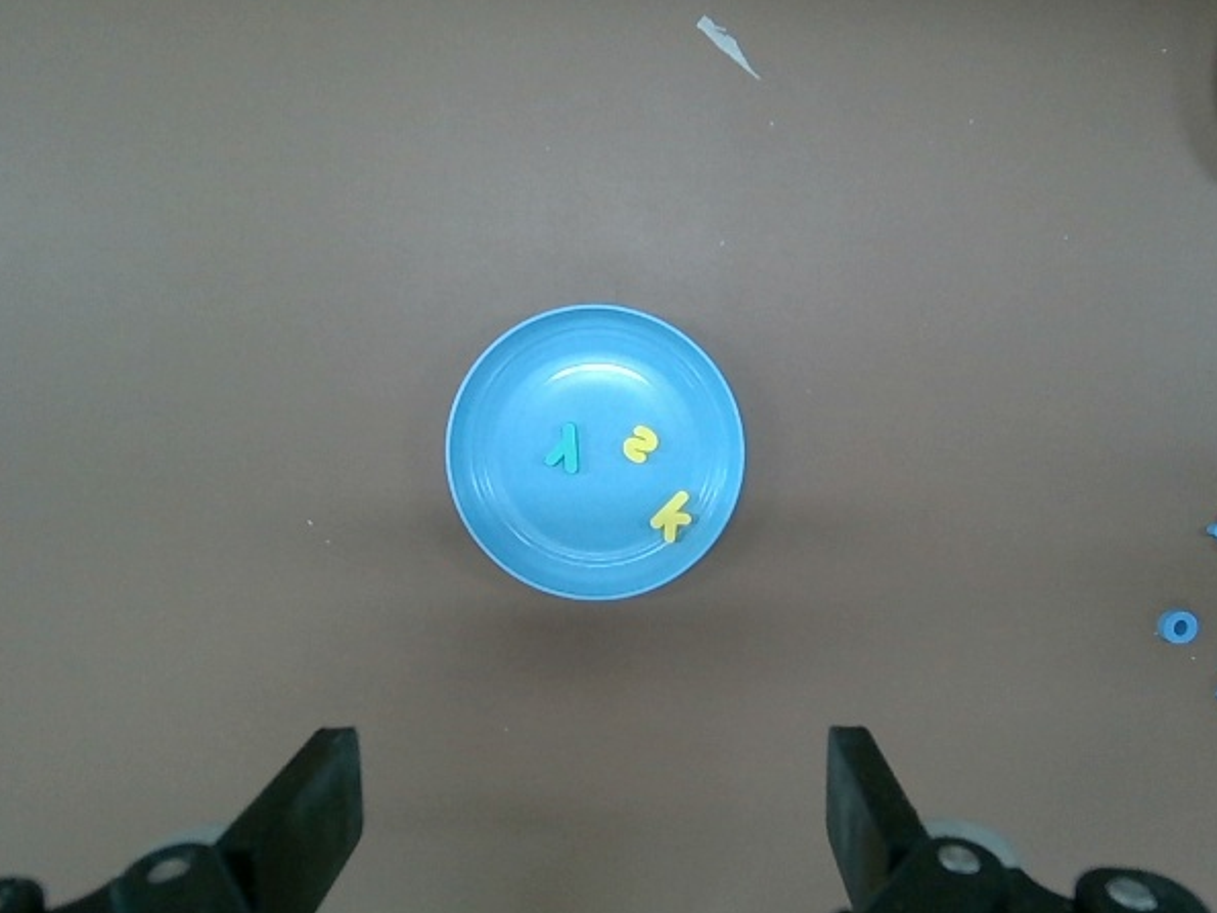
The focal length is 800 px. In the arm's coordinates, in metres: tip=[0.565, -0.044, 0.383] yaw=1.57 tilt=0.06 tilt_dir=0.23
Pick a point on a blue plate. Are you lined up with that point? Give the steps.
Blue plate: pixel (592, 506)
Going straight down, the gripper lands at: (625, 456)
Gap right in the picture ≈ -0.024 m
Gap up in the picture ≈ -0.035 m
Picture right, in the arm's axes = (cos(yaw), sin(yaw)) = (cos(1.57), sin(1.57)) = (0.001, 1.000)
Picture up, in the arm's axes = (-sin(yaw), cos(yaw)) = (-1.000, 0.001)
Move = gap right × picture right + gap up × picture up = -0.024 × (0.001, 1.000) + (-0.035) × (-1.000, 0.001) = (0.035, -0.024) m
Goal = tip + move = (0.565, -0.044) + (0.035, -0.024) = (0.600, -0.068) m
Distance to move = √(0.035² + (-0.024)²) = 0.042 m
Lined up (within 0.02 m)? 0.042 ≥ 0.02, so no
